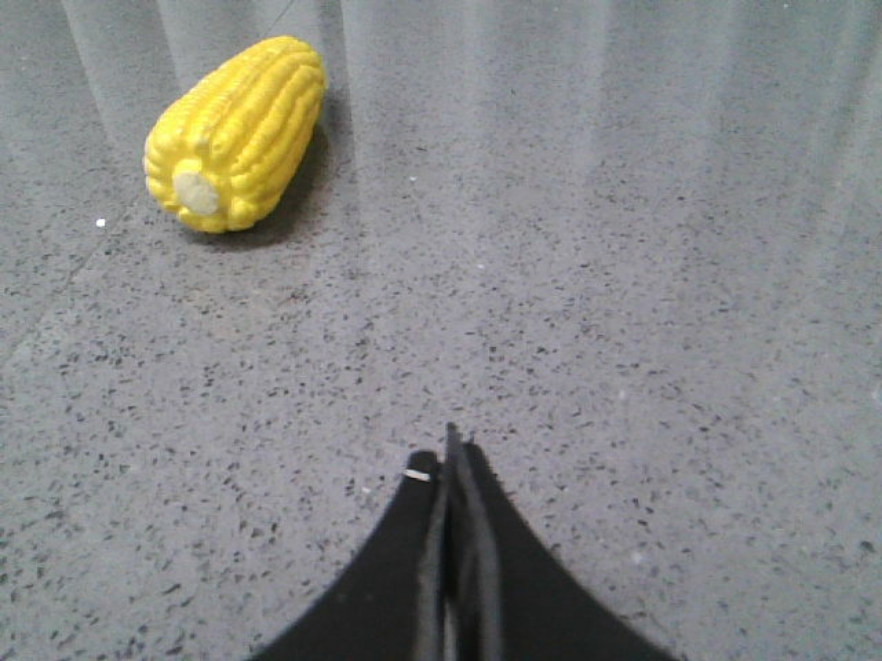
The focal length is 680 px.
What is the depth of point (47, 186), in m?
0.311
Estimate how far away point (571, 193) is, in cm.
30.0
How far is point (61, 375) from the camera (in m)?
0.206
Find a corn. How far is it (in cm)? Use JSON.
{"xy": [250, 131], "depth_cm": 25.5}
